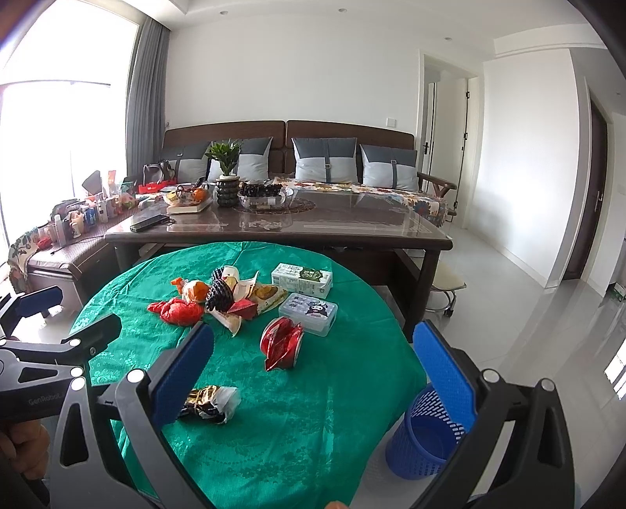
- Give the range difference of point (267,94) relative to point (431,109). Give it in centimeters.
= -82.8
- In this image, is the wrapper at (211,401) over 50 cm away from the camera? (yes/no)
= no
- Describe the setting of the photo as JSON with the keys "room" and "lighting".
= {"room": "living room", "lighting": "bright daylight from a large window"}
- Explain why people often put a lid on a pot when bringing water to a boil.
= A lid traps heat and steam, so the water boils sooner and less energy is wasted.
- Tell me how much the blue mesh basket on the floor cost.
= I can't tell what the basket cost, since nothing in the photo shows its price.
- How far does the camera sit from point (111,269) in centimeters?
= 83.7
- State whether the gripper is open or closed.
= The gripper is open, with its jaws spread wide apart.
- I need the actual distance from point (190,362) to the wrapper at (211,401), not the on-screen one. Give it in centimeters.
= 19.7
